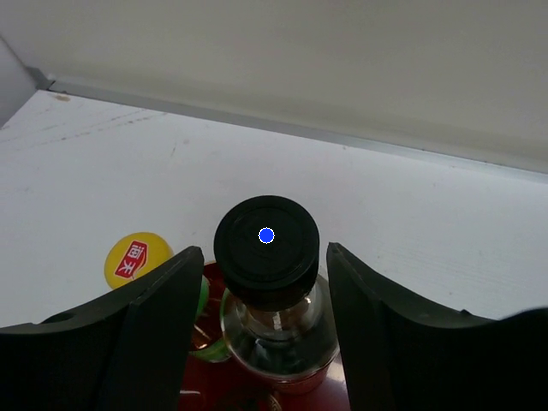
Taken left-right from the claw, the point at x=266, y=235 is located 0.2 cm to the right.
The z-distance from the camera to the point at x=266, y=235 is 11.1 cm.
